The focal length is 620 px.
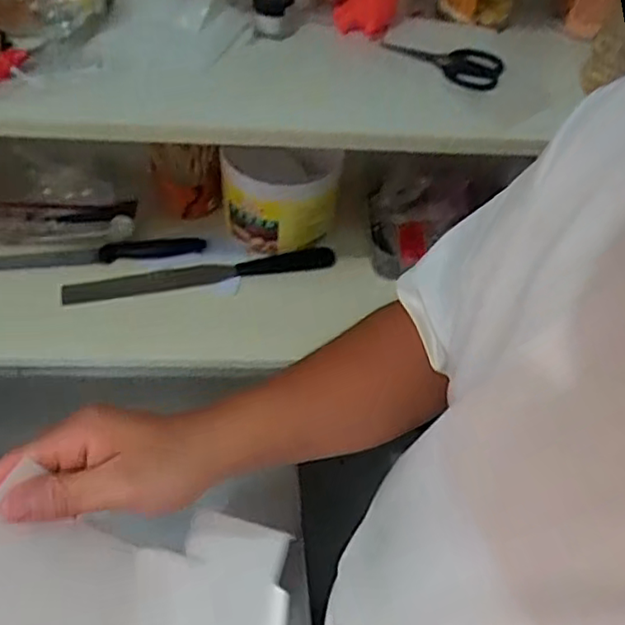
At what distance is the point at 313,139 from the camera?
51.2cm

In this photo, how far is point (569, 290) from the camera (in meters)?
0.26

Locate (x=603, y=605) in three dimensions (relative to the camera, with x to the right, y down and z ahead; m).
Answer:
(0.097, 0.098, 0.208)

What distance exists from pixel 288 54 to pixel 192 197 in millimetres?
238

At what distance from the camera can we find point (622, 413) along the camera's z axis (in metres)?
0.22

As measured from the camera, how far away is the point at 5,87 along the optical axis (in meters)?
0.50

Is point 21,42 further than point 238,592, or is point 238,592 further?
point 21,42

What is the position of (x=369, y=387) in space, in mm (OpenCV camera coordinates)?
(37, 48, 401)

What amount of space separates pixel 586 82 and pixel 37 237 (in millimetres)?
620

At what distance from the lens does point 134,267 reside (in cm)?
76.0

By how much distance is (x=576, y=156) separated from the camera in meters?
0.28

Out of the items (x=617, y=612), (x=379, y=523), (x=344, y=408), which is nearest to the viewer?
(x=617, y=612)

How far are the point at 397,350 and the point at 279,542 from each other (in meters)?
0.17

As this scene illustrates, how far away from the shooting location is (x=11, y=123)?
48.5cm

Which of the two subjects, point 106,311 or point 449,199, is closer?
point 106,311

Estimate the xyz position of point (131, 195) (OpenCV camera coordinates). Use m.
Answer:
(-0.231, -0.149, 0.792)

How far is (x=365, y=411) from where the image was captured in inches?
15.77

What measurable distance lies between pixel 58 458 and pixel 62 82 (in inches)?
13.89

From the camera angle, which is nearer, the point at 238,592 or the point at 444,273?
the point at 444,273

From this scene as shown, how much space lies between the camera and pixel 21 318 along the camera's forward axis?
0.69 metres

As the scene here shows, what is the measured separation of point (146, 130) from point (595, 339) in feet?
1.28

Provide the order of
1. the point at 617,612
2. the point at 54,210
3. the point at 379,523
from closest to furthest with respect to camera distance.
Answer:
1. the point at 617,612
2. the point at 379,523
3. the point at 54,210

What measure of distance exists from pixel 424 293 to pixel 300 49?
0.33 m
